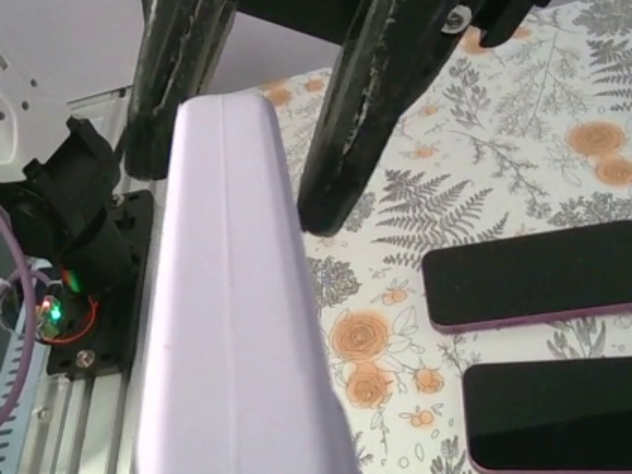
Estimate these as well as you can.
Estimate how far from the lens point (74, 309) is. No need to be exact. Roughly 50 cm.
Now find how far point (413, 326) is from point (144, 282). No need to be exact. Best guess: 22 cm.
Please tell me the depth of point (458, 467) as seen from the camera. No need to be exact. Roughly 38 cm.
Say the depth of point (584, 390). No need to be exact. Looks like 39 cm.
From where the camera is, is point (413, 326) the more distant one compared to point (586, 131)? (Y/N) N
